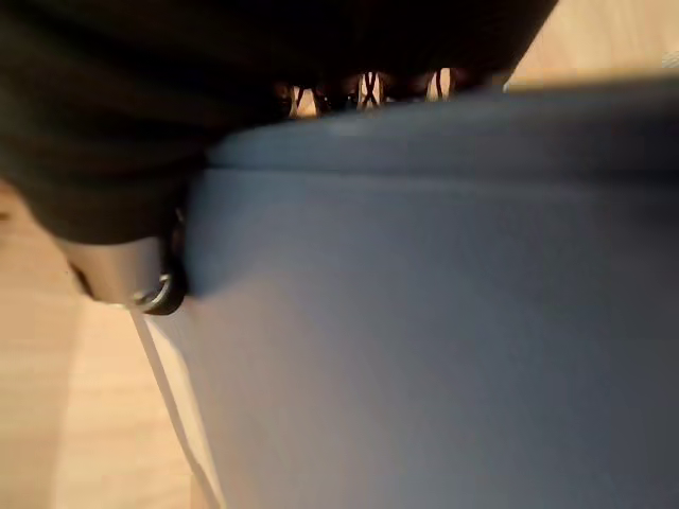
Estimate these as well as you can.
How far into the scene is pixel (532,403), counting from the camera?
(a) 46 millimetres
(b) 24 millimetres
(a) 46 millimetres
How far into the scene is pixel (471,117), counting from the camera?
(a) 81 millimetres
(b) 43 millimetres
(b) 43 millimetres
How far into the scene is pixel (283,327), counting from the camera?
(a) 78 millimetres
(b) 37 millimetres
(a) 78 millimetres
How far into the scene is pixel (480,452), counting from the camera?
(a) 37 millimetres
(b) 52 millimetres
(b) 52 millimetres
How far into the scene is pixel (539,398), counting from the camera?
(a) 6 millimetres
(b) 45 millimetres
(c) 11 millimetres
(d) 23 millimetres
(b) 45 millimetres
